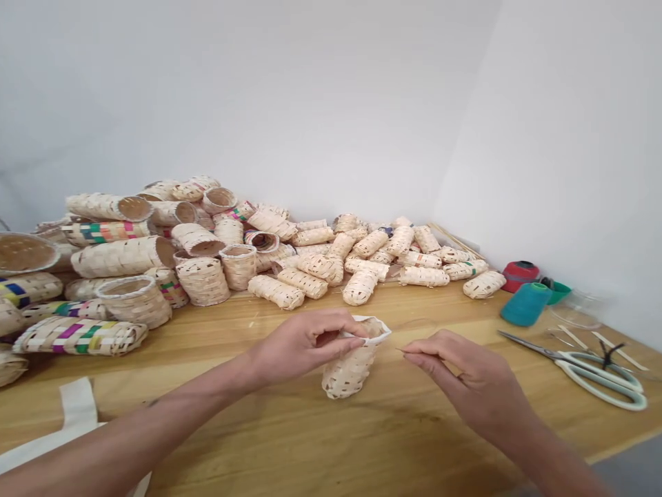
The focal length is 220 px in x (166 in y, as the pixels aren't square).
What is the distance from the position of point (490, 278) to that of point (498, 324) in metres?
0.141

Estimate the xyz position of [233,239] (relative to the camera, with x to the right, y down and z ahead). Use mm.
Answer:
(-212, -26, 509)

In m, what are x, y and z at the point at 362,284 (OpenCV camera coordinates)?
(0.064, 0.097, 0.436)

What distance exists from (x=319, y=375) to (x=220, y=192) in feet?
1.849

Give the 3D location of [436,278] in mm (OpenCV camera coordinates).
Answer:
(245, 91, 480)

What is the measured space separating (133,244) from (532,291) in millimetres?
701

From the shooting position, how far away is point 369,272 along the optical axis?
48.3 cm

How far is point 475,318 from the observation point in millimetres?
393

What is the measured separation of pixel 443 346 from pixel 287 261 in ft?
1.320

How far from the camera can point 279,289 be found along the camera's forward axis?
0.421 metres

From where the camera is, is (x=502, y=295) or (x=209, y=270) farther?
(x=502, y=295)

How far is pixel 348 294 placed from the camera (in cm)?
41.9

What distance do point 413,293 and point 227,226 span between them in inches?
18.61

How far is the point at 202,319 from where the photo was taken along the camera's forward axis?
0.402 meters

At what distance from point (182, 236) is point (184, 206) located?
0.137 metres

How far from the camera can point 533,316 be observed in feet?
1.172

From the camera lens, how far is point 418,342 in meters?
0.199

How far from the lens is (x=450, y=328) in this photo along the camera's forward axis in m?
0.371

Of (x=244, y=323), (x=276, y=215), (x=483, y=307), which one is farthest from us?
(x=276, y=215)

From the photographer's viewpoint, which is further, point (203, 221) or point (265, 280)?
point (203, 221)

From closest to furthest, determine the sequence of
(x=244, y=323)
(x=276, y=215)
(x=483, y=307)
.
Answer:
(x=244, y=323)
(x=483, y=307)
(x=276, y=215)

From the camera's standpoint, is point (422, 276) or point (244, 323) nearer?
point (244, 323)

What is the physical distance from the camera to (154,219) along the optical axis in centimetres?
48.3
